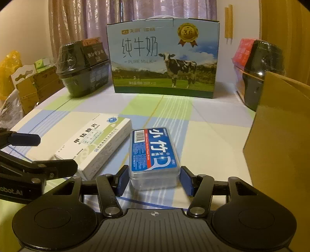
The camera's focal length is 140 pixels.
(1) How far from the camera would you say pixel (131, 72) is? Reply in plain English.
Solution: About 34.3 cm from the camera.
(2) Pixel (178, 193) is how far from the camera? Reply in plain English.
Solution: About 15.3 cm from the camera.
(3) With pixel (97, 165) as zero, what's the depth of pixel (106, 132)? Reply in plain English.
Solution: Looks like 3.1 cm.
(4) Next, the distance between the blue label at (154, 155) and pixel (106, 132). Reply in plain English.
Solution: 10.0 cm or so.
